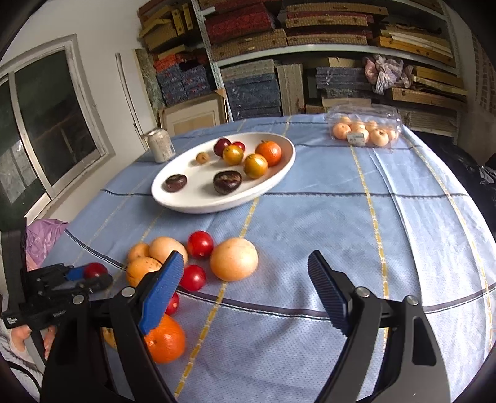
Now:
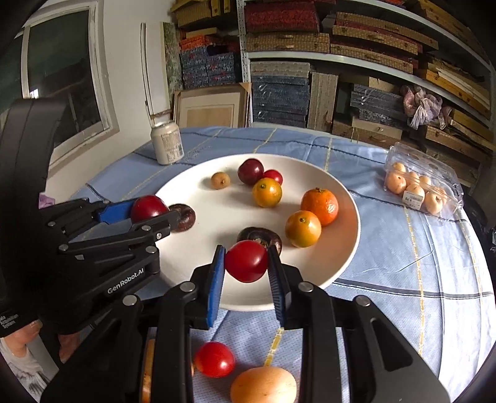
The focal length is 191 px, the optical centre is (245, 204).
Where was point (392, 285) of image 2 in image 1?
[335, 191]
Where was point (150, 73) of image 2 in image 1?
[132, 97]
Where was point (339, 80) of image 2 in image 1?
[304, 68]
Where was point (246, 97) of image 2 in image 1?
[223, 101]
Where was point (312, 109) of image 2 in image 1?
[283, 100]
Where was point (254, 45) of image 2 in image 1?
[220, 53]
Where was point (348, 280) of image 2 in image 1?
[295, 192]
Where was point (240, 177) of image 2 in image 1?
[215, 153]
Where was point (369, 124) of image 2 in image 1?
[337, 100]
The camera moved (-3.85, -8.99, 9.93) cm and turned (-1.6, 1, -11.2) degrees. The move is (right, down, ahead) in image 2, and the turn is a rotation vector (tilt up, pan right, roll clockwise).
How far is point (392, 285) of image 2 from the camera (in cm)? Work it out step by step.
Same point in image 1: (335, 191)
Lens distortion: too large to triangulate
Depth by eye ≈ 14.9 cm
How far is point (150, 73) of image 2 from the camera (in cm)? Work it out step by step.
Same point in image 1: (132, 97)
Lens distortion: too large to triangulate
Depth by eye ≈ 107.0 cm
